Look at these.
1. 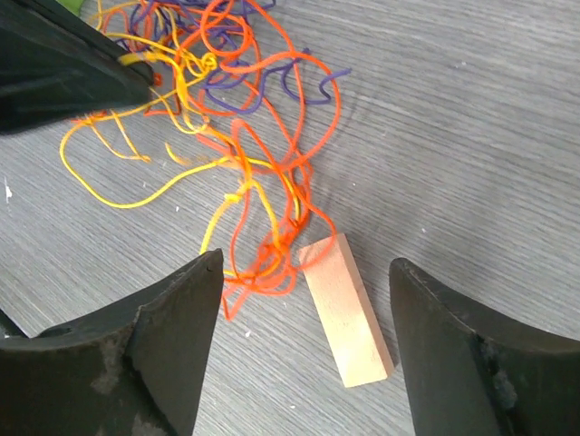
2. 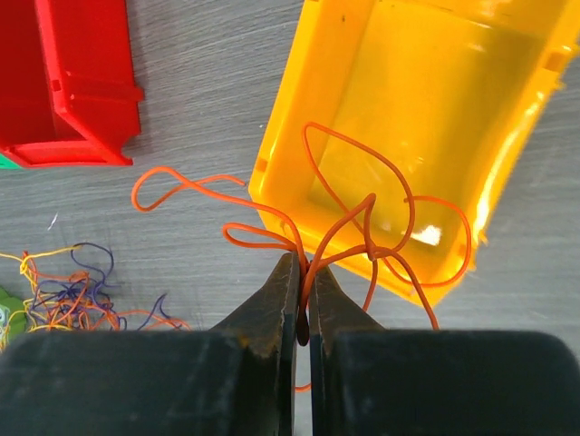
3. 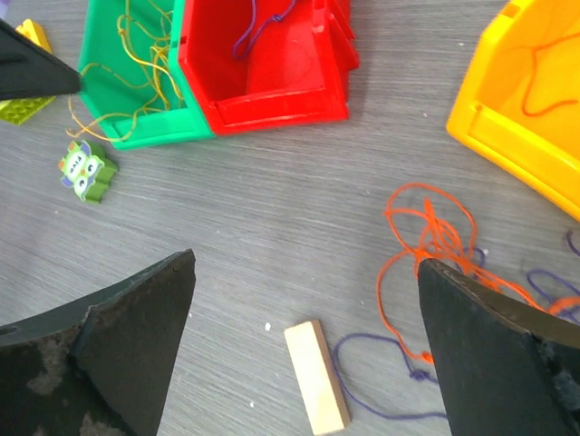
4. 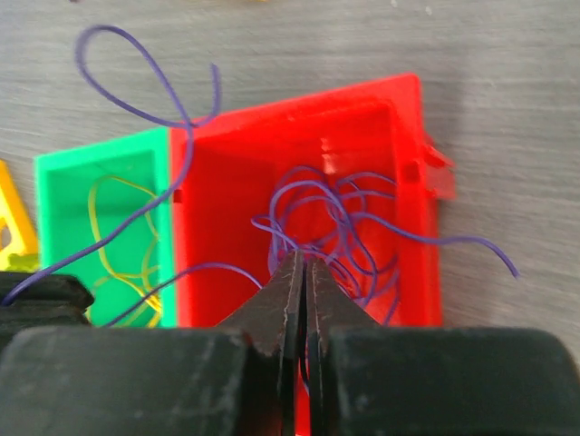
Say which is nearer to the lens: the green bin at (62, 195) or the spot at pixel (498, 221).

the spot at pixel (498, 221)

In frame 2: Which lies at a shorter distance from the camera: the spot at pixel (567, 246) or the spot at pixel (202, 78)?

the spot at pixel (567, 246)

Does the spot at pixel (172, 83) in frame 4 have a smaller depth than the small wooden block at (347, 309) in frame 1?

no

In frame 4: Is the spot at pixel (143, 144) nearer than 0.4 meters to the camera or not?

yes

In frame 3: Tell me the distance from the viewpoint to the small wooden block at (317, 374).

0.277 meters

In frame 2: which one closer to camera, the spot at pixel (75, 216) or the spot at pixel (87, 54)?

the spot at pixel (87, 54)

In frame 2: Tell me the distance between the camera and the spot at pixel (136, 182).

0.354 meters

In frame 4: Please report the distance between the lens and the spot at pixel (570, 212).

0.171 meters

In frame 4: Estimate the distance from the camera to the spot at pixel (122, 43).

0.336 meters

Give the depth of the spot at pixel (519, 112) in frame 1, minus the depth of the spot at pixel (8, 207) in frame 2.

-0.260 meters

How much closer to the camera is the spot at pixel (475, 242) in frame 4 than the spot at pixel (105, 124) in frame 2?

0.106 meters

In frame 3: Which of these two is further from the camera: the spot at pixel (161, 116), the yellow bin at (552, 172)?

the spot at pixel (161, 116)

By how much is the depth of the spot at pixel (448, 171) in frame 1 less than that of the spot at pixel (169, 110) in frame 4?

0.121 meters

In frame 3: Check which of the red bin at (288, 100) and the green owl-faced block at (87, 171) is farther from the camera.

the green owl-faced block

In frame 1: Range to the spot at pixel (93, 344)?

0.066 meters

